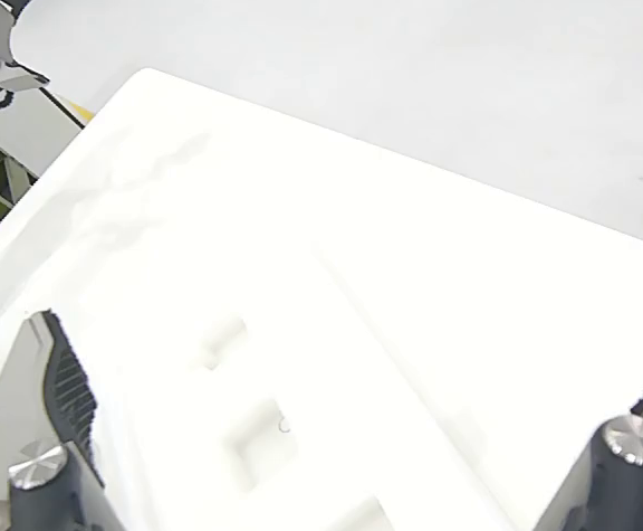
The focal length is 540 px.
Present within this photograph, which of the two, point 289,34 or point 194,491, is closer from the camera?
point 194,491

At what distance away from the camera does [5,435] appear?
0.321 ft

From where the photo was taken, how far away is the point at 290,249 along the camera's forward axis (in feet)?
1.337

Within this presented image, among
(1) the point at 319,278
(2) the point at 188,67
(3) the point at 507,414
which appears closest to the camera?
(3) the point at 507,414

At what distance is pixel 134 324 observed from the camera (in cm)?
51.8

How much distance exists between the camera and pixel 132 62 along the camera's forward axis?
2.531m

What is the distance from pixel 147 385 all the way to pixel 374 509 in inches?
8.27

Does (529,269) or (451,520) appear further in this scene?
(529,269)

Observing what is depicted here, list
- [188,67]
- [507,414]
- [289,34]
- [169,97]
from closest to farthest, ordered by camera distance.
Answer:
[507,414] → [169,97] → [289,34] → [188,67]

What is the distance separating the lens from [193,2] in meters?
2.567

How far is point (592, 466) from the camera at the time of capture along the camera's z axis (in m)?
0.077

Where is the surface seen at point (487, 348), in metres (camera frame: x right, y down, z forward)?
(0.101, 0.053, 0.325)

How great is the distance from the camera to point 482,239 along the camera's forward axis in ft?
1.203

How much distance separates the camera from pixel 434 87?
56.70 inches

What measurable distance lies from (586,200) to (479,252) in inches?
31.55

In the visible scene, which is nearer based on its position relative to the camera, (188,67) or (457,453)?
(457,453)

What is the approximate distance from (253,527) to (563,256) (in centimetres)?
25.2

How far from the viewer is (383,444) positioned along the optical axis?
29.7cm

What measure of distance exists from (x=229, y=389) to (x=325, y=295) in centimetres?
9.4

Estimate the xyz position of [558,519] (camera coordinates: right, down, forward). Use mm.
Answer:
(36, 39, 76)

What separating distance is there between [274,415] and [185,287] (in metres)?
0.202

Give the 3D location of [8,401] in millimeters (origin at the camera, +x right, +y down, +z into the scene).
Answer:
(-60, 26, 103)

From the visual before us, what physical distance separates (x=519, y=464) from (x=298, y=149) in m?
0.359
